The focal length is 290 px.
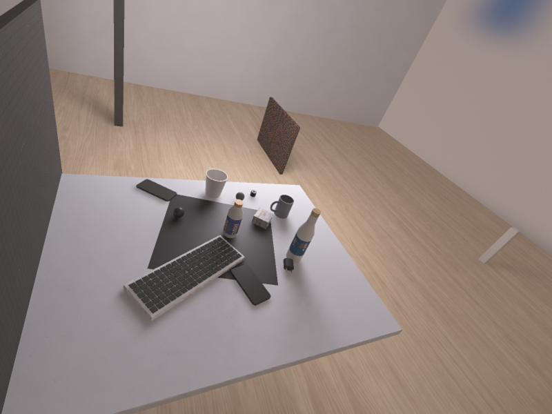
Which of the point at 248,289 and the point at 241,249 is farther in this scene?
the point at 241,249

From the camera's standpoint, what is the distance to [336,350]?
0.857 meters

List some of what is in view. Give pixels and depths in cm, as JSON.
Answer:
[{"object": "cup", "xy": [214, 185], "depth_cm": 118.2}, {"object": "phone", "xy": [156, 190], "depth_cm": 114.4}, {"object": "bottle", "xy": [303, 237], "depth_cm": 100.4}, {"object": "keyboard", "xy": [182, 277], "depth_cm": 85.8}]

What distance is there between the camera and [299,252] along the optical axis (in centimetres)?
104.2

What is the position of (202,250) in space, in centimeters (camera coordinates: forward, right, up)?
(96.6, -24.5, -14.4)

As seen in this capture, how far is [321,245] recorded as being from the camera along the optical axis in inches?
47.49

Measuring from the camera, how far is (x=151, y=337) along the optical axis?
0.716 meters

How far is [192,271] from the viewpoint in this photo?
2.900ft

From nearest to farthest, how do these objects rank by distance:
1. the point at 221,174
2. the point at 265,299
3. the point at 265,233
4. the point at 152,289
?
the point at 152,289 → the point at 265,299 → the point at 265,233 → the point at 221,174

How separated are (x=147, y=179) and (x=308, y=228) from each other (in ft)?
2.246

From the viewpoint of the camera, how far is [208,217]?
3.686 ft

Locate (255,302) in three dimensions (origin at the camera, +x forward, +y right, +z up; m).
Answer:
(0.878, -0.062, -0.290)

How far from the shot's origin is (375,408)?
1.479m

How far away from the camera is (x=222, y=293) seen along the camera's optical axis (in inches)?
34.53

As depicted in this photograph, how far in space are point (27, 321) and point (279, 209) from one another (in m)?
0.865

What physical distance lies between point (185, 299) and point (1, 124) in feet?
1.845

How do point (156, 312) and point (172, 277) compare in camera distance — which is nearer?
point (156, 312)

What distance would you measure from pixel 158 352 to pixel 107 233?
0.430 m
